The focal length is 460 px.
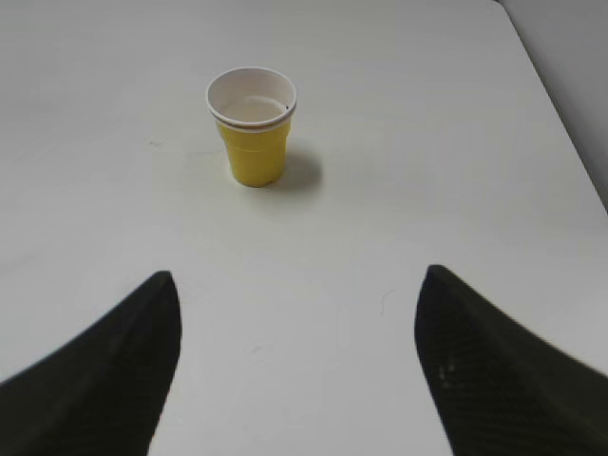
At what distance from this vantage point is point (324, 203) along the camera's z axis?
1.308ft

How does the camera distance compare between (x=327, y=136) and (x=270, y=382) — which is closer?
(x=270, y=382)

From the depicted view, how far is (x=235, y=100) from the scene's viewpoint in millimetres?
371

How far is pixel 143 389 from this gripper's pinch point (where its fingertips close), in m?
0.042

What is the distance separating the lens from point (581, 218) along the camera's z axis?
390 millimetres

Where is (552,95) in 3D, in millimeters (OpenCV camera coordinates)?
(267, -125, 510)

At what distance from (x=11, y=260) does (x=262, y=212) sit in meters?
0.196

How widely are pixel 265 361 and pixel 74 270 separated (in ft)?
0.539

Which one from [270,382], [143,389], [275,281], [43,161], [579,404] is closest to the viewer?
[579,404]

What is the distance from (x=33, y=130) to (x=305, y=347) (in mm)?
334

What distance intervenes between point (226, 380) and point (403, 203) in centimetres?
20.1

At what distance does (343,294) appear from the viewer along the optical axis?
1.141 ft

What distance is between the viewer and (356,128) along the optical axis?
453mm

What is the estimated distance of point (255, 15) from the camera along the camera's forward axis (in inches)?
22.41

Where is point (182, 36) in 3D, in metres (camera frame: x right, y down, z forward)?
(-0.142, -0.201, 0.542)

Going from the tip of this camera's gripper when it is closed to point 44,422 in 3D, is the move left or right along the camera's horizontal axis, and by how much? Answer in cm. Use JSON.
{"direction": "left", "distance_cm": 3.2}

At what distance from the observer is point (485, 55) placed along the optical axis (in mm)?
523

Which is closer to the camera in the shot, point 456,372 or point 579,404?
point 579,404

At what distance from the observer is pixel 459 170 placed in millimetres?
422

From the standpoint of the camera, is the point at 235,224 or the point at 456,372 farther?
the point at 235,224

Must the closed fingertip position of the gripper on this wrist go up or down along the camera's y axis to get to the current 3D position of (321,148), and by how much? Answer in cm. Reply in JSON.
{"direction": "up", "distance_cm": 8.4}

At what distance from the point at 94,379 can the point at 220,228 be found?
0.312m

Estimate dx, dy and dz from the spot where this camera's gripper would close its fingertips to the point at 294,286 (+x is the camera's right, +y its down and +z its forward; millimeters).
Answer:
(-8, 32, 230)

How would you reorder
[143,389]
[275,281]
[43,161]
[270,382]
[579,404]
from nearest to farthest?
[579,404] → [143,389] → [270,382] → [275,281] → [43,161]

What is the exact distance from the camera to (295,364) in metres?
0.317

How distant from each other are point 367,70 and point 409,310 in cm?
28.0

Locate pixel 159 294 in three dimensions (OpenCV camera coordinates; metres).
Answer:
(-0.032, 0.018, 0.102)
